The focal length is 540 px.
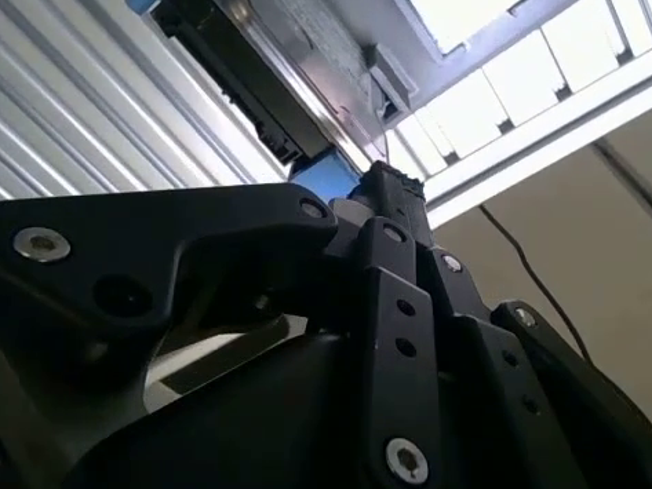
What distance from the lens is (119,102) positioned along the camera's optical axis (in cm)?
34.0

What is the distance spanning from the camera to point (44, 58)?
326 millimetres

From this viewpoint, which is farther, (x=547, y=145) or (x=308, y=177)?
(x=547, y=145)

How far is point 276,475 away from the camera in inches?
2.47

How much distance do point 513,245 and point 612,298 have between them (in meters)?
0.337

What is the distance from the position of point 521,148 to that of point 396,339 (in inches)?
11.61

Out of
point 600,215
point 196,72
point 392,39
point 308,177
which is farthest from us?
point 600,215

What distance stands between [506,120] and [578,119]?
46mm

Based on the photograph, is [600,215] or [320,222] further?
[600,215]

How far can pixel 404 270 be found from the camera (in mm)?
104

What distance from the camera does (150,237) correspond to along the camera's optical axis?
82mm

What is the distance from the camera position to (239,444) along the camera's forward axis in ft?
0.211

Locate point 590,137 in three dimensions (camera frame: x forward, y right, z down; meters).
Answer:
(0.330, 0.169, -0.068)

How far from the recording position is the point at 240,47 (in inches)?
6.47

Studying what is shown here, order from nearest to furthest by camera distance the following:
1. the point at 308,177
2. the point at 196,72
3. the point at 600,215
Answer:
the point at 308,177 → the point at 196,72 → the point at 600,215

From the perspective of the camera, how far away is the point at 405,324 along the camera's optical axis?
86 millimetres

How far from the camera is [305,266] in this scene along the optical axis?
0.105 metres

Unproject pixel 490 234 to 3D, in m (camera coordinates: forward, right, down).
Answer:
(1.285, 0.397, -0.023)

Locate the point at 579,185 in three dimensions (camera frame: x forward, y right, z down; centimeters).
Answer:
(115.1, 56.1, -13.1)

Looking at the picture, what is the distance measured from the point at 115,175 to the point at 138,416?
0.328 meters

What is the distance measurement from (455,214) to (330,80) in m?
0.199

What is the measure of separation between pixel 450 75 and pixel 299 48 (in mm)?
152

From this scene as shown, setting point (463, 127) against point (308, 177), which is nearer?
point (308, 177)
